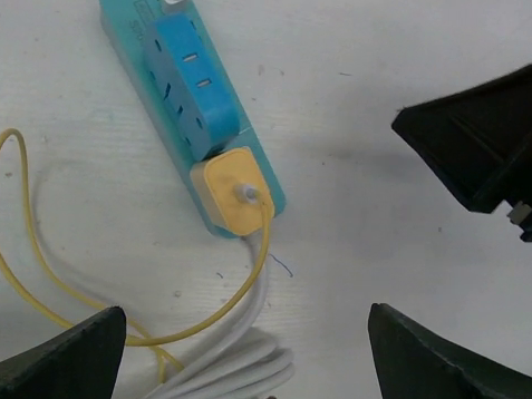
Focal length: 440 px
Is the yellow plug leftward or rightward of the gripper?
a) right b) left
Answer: b)
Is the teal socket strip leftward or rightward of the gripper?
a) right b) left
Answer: b)
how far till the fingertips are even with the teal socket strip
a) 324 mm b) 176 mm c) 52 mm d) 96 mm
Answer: b)
